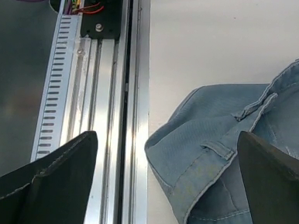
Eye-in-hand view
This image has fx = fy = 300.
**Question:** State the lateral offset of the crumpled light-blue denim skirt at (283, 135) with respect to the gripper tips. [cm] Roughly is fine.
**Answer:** right: 15 cm

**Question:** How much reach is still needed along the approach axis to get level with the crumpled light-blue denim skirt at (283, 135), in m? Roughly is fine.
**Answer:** 0.14 m

